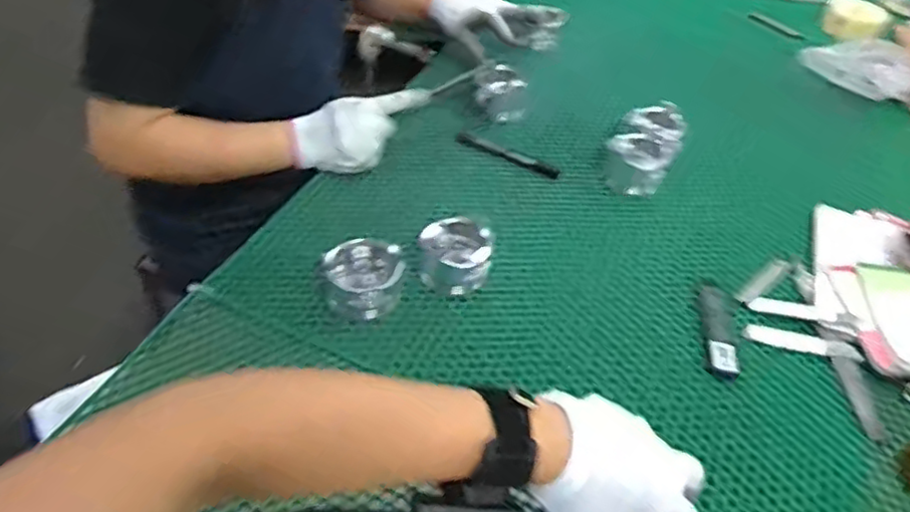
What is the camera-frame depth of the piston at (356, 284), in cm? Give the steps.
Edge pixels: (317, 274), (403, 274)
True span across the line of sight ~ 8.6 cm
Span in pixels = 403 - 317 = 86 px
Focal length ~ 680 px
Distance from the camera = focal length * true span / span in pixels = 680 * 8.6 / 86 = 68.0 cm
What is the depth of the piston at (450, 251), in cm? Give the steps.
Edge pixels: (456, 215), (456, 296)
True span across the line of sight ~ 8.4 cm
Span in pixels = 296 - 215 = 81 px
Distance from the camera = focal length * true span / span in pixels = 680 * 8.4 / 81 = 70.5 cm
